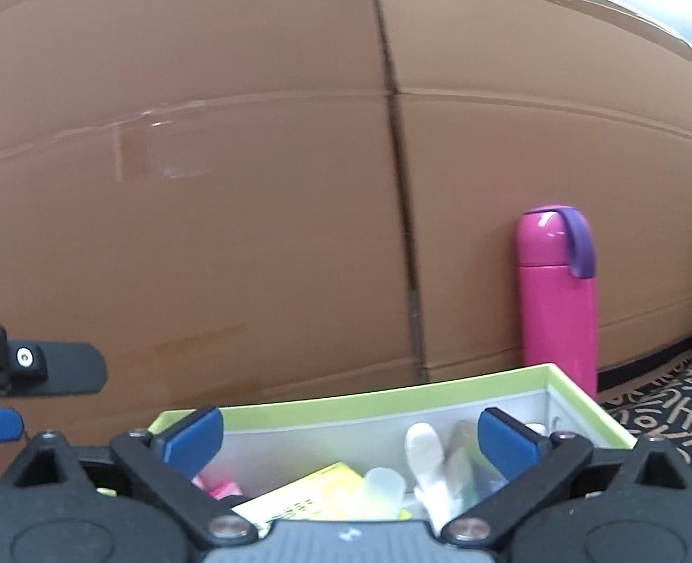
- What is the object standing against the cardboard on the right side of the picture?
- It is a pink flask with a purple strap.
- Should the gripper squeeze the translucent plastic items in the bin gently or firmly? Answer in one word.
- Gently
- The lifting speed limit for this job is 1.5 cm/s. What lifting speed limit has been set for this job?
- 1.5 cm/s
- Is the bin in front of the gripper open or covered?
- The bin is open at the top, with its contents showing.
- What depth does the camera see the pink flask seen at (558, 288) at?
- 30.7 cm
